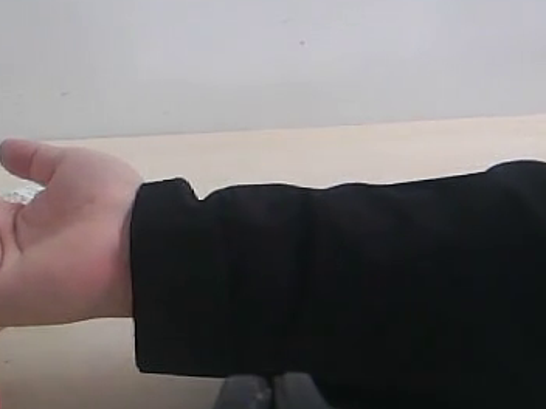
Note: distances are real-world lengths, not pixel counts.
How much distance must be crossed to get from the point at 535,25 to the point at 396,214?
45.1 cm

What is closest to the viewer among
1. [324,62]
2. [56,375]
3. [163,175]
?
[56,375]

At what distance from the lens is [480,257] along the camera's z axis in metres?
0.289

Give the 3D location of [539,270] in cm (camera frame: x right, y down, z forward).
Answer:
(9.9, 2.5, 28.6)

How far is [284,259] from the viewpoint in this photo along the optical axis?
0.291 m

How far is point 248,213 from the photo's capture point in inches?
11.72

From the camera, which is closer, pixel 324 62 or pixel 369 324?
pixel 369 324

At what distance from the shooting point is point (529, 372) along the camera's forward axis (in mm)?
291

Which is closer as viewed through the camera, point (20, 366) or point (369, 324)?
point (369, 324)

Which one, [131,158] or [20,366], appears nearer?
[20,366]

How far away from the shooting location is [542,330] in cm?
28.7

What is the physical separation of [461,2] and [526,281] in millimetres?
431

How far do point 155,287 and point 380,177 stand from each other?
0.356 meters

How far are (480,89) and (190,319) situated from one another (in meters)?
0.494

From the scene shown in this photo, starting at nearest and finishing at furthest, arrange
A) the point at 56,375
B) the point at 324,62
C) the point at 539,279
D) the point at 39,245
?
the point at 539,279, the point at 39,245, the point at 56,375, the point at 324,62

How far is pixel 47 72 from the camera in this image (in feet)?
2.183

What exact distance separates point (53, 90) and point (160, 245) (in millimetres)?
426

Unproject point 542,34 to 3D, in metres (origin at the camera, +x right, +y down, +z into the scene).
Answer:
(0.237, -0.149, 0.685)

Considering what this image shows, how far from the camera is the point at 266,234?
293 mm

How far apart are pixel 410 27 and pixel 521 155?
5.75 inches

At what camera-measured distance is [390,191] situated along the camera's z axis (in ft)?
1.029

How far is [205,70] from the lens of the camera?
676 millimetres

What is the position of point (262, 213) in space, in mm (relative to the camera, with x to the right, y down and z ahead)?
(-4, 3, 299)
